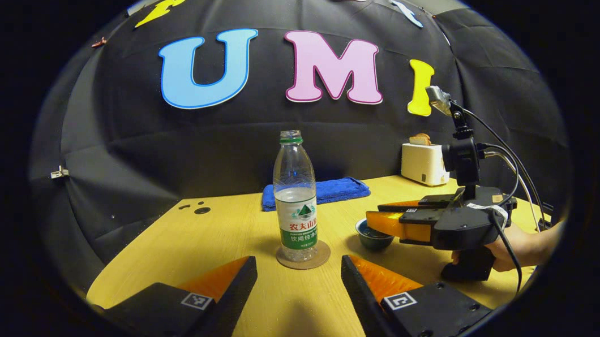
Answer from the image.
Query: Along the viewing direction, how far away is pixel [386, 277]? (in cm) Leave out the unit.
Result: 9.4
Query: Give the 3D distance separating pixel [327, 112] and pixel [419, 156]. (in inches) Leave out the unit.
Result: 16.2
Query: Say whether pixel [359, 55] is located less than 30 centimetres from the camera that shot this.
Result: no
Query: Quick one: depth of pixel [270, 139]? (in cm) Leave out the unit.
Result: 54.3
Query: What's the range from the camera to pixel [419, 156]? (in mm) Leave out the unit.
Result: 600
